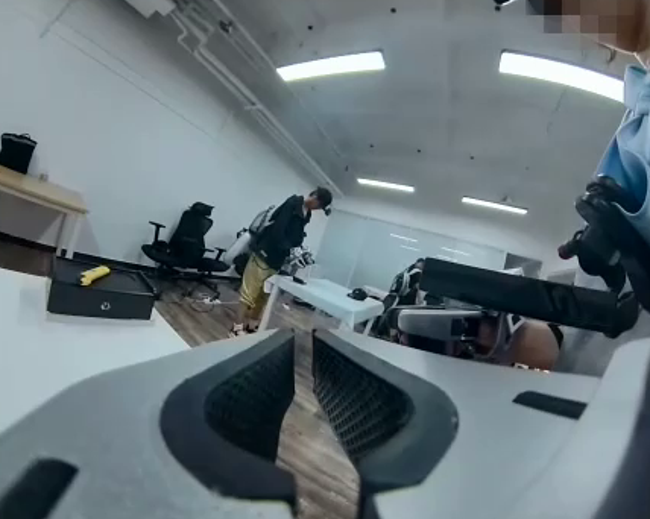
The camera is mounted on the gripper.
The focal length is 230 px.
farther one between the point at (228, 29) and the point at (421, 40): point at (421, 40)
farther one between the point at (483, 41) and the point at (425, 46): point at (425, 46)
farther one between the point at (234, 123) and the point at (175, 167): point at (234, 123)
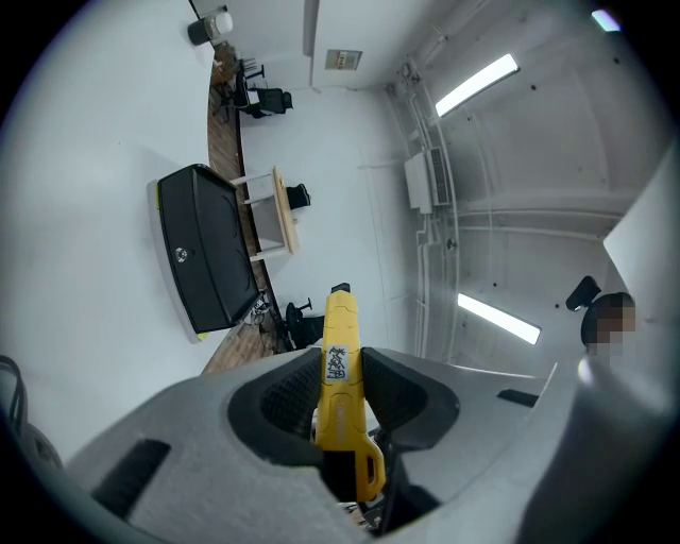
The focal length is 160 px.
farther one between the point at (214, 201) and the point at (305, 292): point at (305, 292)
